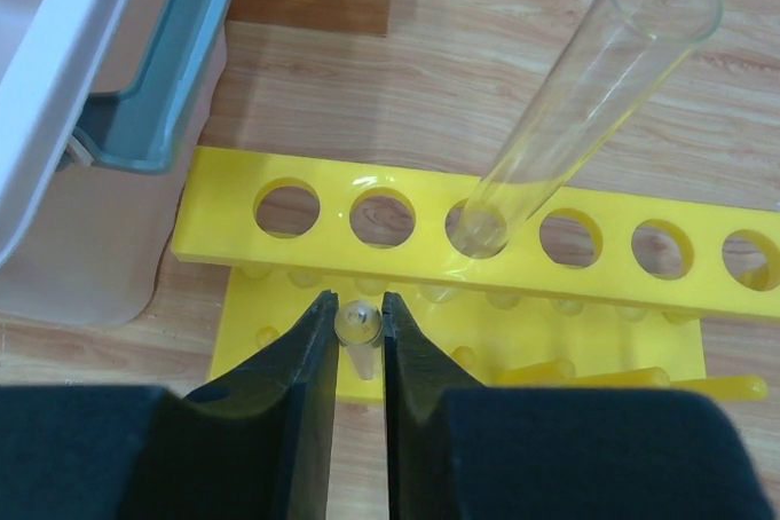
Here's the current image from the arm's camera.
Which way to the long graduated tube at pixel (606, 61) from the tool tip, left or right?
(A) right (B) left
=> (A)
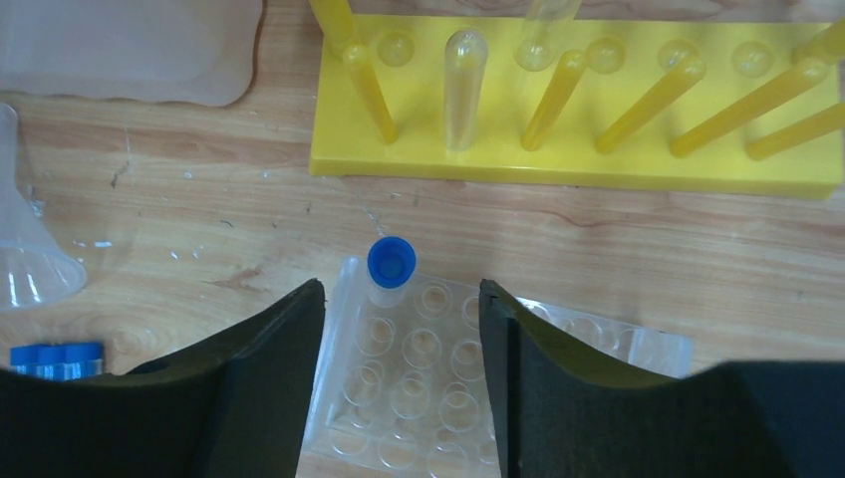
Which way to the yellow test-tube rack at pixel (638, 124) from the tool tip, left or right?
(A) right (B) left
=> (A)
